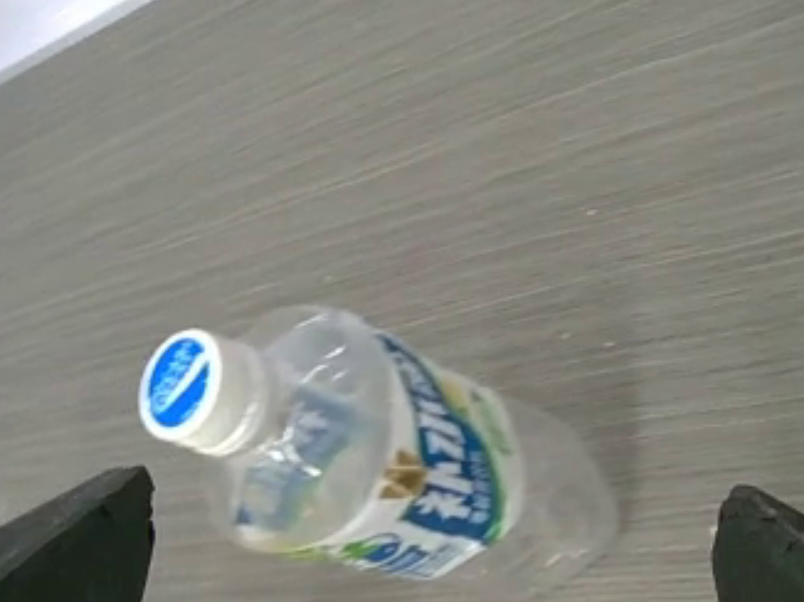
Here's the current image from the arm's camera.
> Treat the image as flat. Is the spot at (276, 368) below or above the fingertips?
above
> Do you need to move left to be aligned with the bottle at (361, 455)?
yep
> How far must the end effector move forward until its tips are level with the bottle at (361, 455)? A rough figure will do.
around 7 cm
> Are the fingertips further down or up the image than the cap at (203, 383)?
down
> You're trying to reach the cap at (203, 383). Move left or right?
left
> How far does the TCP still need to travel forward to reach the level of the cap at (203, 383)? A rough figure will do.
around 7 cm
